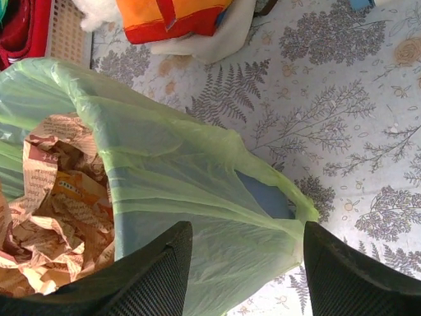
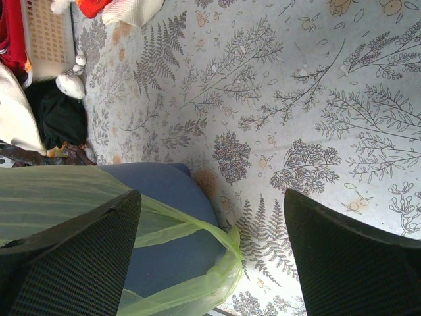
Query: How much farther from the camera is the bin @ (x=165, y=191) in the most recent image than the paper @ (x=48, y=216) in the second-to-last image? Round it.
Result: 9 cm
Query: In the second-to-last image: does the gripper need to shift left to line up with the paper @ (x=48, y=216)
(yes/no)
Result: yes
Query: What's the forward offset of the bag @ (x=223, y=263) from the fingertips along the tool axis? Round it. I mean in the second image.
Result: 1 cm
